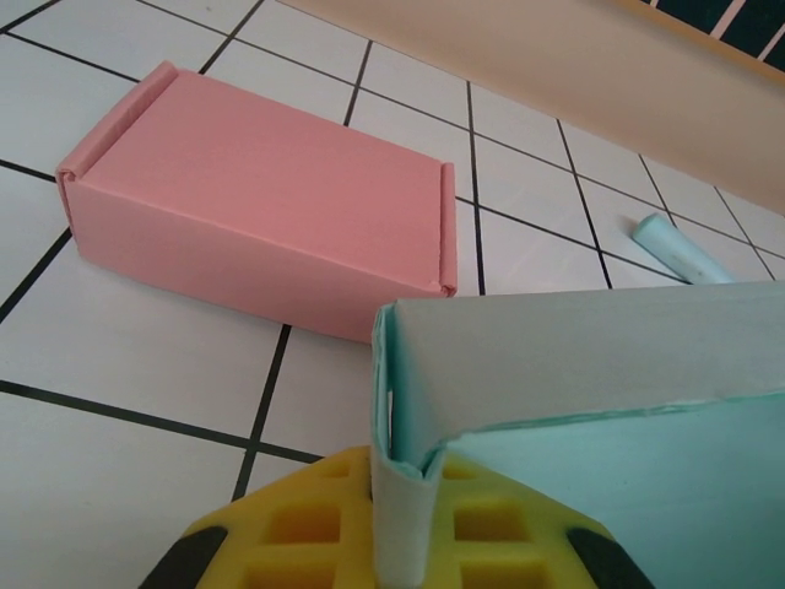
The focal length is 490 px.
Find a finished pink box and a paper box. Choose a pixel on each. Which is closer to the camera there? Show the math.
Finished pink box: at (209, 190), depth ≈ 19.0 cm
Paper box: at (631, 404), depth ≈ 5.5 cm
Comparison: 5.5 < 19.0
Closer: paper box
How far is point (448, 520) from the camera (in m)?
0.064
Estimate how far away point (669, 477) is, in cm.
10.9
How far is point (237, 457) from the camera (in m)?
0.173
